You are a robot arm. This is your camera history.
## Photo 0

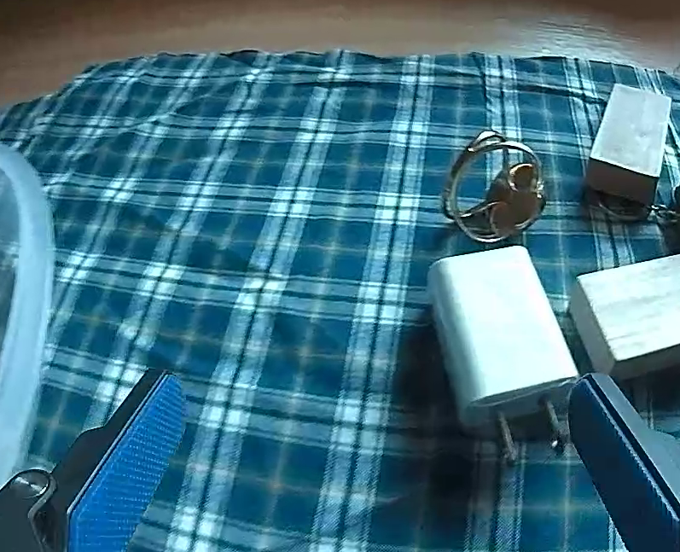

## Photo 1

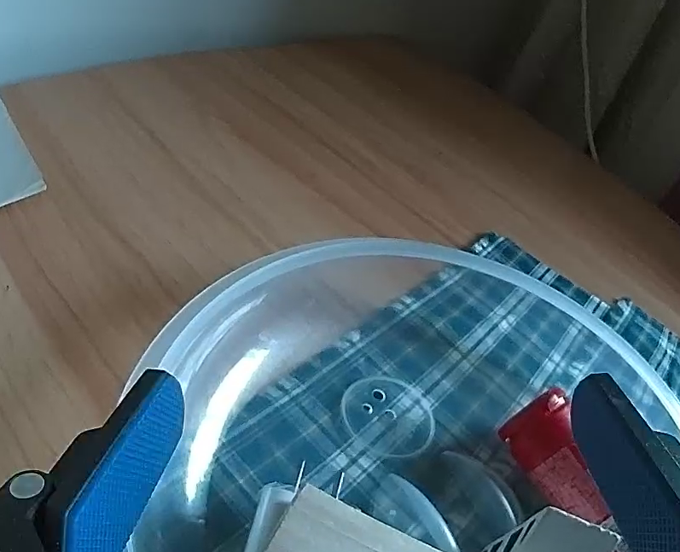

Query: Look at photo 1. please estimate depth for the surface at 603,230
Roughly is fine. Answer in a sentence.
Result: From the look of it, the surface at 603,230 is 37 centimeters from the camera.
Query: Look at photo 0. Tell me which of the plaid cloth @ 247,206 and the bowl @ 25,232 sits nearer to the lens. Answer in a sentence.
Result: The plaid cloth @ 247,206 and the bowl @ 25,232 differ in depth, and the closer of them is the bowl.
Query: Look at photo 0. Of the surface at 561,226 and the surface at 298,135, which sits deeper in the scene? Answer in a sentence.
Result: As for the surface at 561,226 and the surface at 298,135, the farther away is the surface at 298,135.
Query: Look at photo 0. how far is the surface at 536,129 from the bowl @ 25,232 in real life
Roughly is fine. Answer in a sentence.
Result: A straight line from the bowl @ 25,232 to the surface at 536,129 would be 19 centimeters long.
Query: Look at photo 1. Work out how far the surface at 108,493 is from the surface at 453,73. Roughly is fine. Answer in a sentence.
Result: The surface at 108,493 and the surface at 453,73 sit about 55 centimeters from each other.
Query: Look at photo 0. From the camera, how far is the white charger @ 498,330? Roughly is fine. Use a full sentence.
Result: The camera's distance to the white charger @ 498,330 comes out to 13 centimeters.
